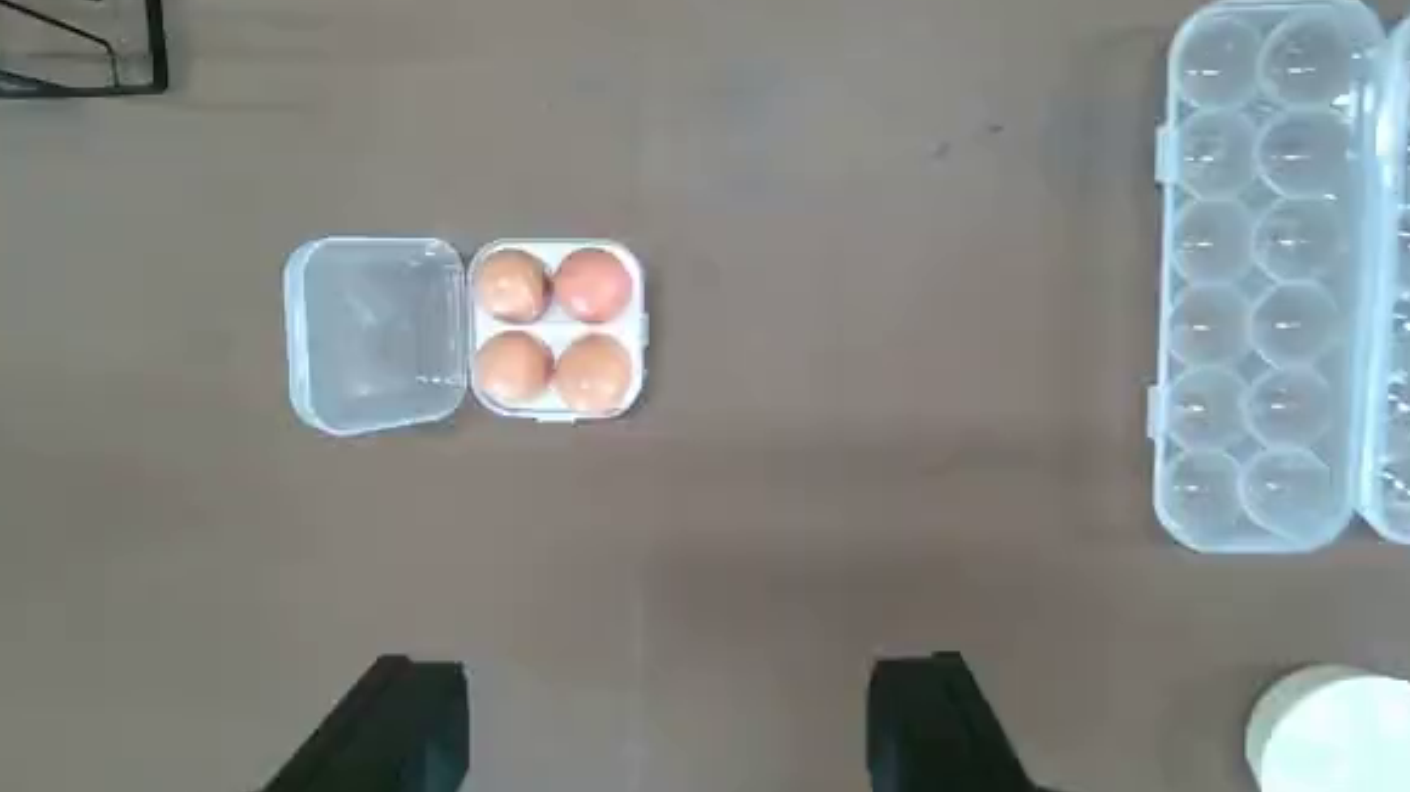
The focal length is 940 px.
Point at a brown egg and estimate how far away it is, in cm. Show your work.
Location: (594, 285)
Edges: (567, 259), (620, 312)
Size in the image = √((620 - 567)² + (312 - 259)²) = 75 px
True size ≈ 4.2 cm
Distance = focal length × true size / size in the image = 940 × 4.2 / 75 = 52.6 cm
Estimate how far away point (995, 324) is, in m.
0.560
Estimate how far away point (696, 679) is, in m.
0.599
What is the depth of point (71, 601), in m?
0.617
